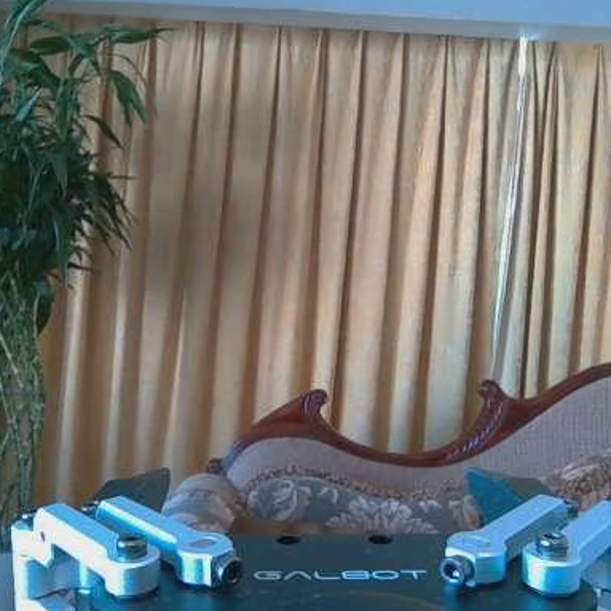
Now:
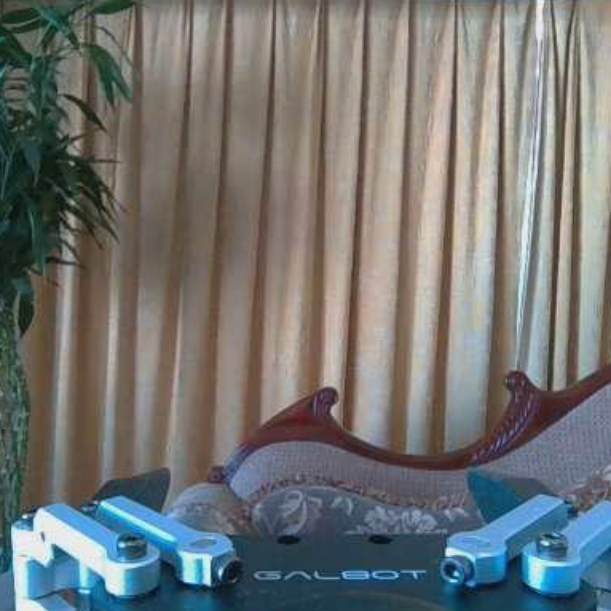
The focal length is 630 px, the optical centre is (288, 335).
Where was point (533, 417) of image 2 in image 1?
[503, 421]
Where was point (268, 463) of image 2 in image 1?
[262, 456]
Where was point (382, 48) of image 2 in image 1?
[377, 79]
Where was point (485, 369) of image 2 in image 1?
[463, 377]
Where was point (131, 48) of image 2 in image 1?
[146, 71]
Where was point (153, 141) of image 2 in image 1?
[163, 156]
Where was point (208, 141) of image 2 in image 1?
[214, 158]
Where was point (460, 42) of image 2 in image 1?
[449, 76]
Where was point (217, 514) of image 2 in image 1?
[216, 498]
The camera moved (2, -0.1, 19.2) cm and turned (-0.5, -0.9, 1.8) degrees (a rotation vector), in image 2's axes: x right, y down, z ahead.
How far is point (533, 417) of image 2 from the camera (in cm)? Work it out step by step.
Match in image 1: (503, 421)
Lens distortion: small
Corrected for the turn = (503, 421) rotated by (0.5, 0.9, -1.8) degrees = (516, 409)
Shift in x = 516 - 533 = -17 px
Pixels from centre = 516 - 288 = 228 px
Depth = (focal length * move right - pixels from centre * move ahead) / shift = (630 * 2 - 228 * 19.2) / (-17) = (1260 - 4377.6) / (-17) = -3117.6 / (-17) = 183.4 cm
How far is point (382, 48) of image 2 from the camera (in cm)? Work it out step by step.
Match in image 1: (377, 79)
Lens distortion: small
Corrected for the turn = (377, 79) rotated by (0.5, 0.9, -1.8) degrees = (379, 69)
Shift in y = 69 - 48 = 21 px
Pixels from centre = 69 - 335 = -266 px
Depth = (focal length * move down - pixels from centre * move ahead) / shift = (630 * (-0.1) - (-266) * 19.2) / 21 = (-63 - (-5107.2)) / 21 = 5044.2 / 21 = 240.2 cm
